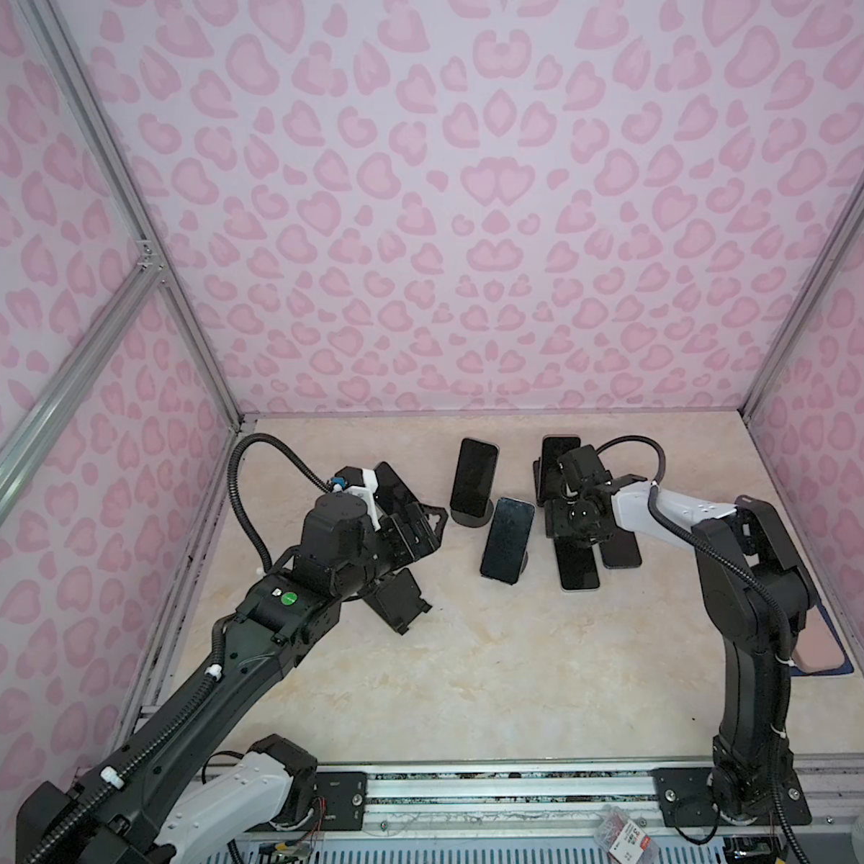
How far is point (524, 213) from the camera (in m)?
0.929
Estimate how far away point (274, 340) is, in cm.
111.0
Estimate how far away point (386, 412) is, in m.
1.252
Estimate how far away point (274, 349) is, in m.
1.122
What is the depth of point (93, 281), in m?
0.816
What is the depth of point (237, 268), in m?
0.980
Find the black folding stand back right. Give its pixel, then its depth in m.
(539, 498), 1.074 m
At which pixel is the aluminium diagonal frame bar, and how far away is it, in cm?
(147, 281), 88.3 cm
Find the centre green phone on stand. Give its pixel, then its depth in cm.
(510, 527), 94.0 cm
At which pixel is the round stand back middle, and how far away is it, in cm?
(468, 519), 103.5 cm
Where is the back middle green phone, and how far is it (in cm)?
(476, 461), 96.8 cm
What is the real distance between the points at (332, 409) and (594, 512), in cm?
71.4
